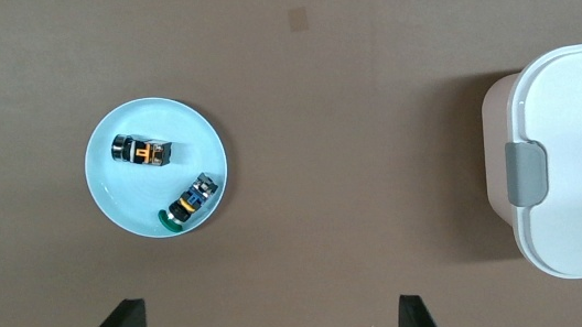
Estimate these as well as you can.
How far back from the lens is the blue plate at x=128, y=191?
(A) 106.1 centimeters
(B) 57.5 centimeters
(B) 57.5 centimeters
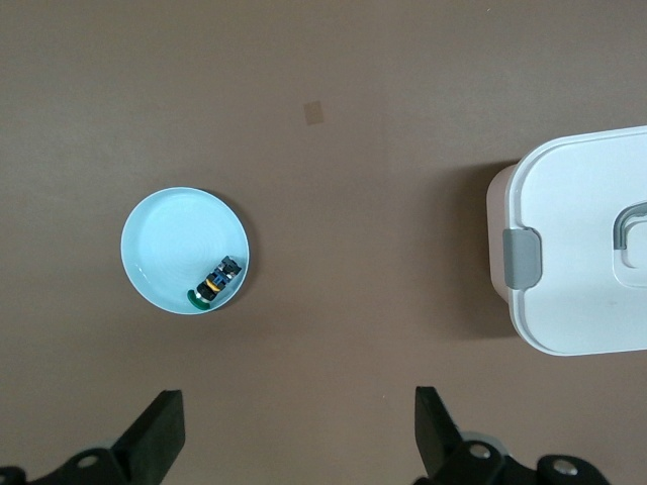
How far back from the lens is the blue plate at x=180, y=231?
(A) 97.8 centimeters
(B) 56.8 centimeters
(B) 56.8 centimeters
